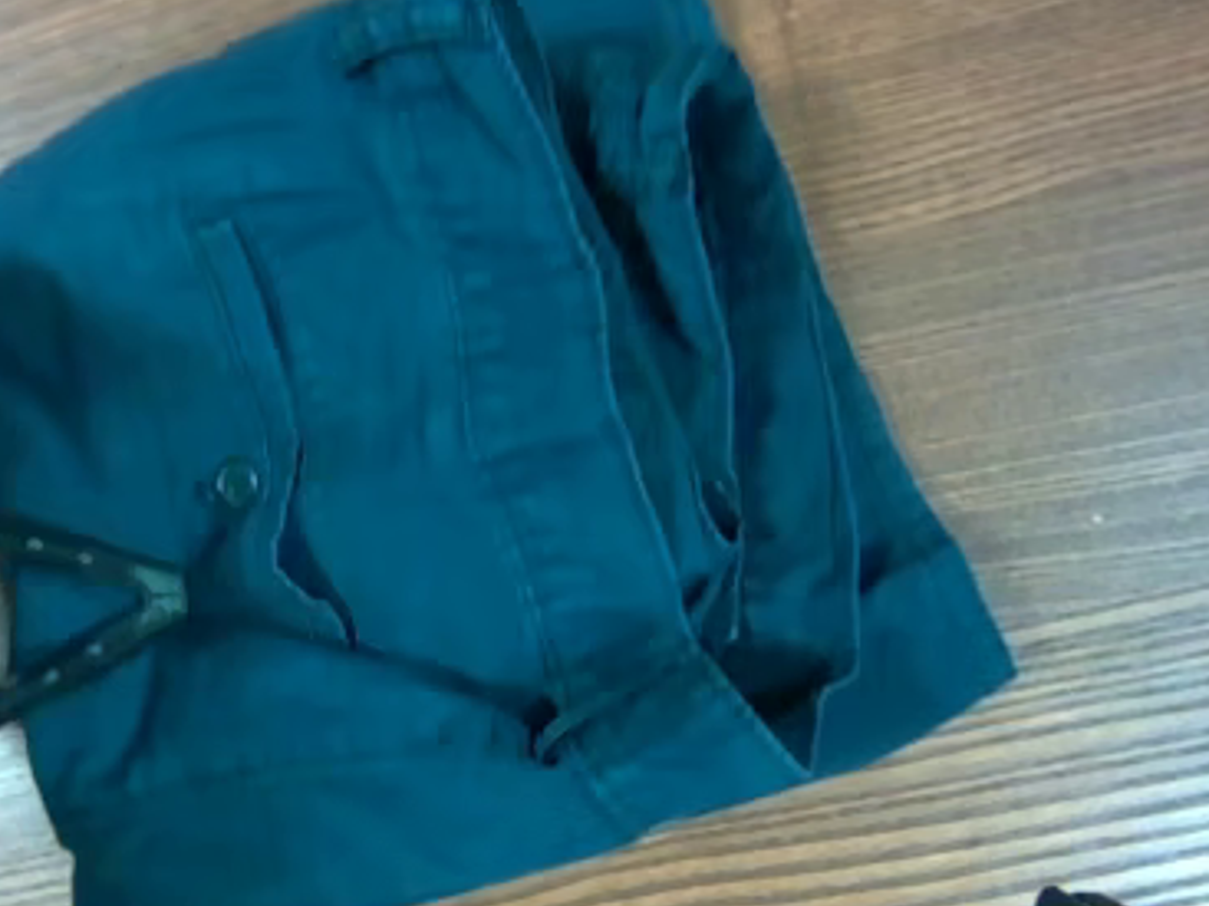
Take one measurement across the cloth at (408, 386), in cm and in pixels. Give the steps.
Actual size ≈ 26.8 cm
Opposite edges: (288, 25), (568, 862)
Size in the image = √((568 - 288)² + (862 - 25)²) = 883 px
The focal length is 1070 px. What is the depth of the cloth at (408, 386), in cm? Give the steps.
Distance from the camera = focal length × actual size / size in the image = 1070 × 26.8 / 883 = 32.5 cm
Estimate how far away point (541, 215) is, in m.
0.311
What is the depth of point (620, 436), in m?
0.311
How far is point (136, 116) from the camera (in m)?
0.332
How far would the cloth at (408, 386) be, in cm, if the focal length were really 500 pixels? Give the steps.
Distance from the camera = focal length × actual size / size in the image = 500 × 26.8 / 883 = 15.2 cm
